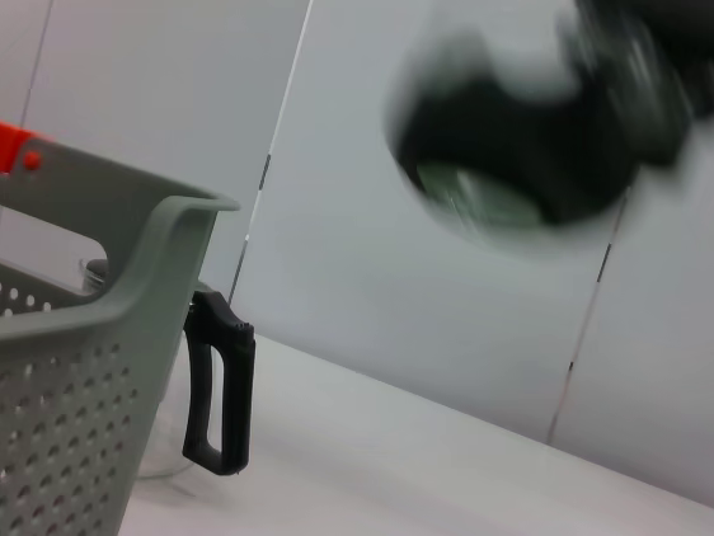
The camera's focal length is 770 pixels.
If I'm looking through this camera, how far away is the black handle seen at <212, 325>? 46.4 cm
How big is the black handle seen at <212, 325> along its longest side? 10.9 cm
